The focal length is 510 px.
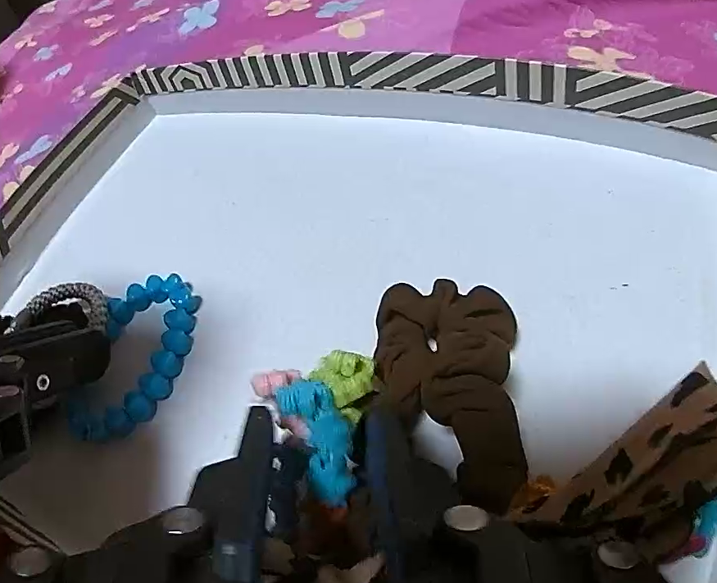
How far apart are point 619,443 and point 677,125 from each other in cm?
14.6

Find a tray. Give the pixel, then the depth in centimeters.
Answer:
(389, 74), 21.1 centimeters

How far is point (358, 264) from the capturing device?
0.601 ft

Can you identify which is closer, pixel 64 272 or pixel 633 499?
pixel 633 499

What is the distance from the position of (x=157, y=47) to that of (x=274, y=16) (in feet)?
0.37

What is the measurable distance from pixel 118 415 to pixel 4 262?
0.13 meters

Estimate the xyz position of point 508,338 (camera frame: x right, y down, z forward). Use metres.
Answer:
(0.043, 0.013, 0.141)

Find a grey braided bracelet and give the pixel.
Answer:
[61,298]

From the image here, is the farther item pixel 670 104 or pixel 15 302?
pixel 15 302

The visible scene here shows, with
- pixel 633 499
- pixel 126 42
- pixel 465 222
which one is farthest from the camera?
pixel 126 42

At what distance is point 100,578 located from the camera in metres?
0.06

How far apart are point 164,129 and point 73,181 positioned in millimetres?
64

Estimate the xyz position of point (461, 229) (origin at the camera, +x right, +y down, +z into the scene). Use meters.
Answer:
(0.038, -0.023, 0.183)

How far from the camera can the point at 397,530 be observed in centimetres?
7.4

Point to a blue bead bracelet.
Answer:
[161,360]

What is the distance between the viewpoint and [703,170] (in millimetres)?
174

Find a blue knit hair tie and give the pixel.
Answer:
(327,442)

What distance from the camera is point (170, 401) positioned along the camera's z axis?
0.17 m

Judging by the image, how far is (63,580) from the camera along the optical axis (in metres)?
0.06

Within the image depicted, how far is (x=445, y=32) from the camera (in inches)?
10.39

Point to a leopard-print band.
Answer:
(660, 466)

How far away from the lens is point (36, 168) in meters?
0.22

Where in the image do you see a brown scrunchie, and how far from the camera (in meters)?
(446, 344), 0.129 meters
